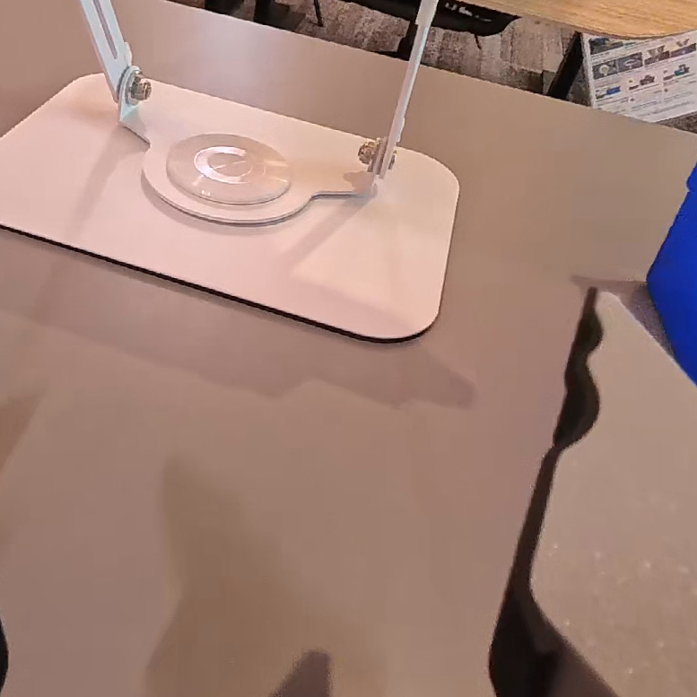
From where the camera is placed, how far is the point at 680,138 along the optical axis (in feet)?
1.720

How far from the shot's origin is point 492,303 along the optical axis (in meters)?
0.337

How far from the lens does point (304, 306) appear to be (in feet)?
0.983

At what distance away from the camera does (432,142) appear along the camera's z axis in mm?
445

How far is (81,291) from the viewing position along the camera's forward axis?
27.9 centimetres

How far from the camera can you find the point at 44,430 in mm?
228

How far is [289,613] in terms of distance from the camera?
0.205m

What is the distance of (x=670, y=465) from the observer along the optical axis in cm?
9.3

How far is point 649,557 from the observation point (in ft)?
0.263
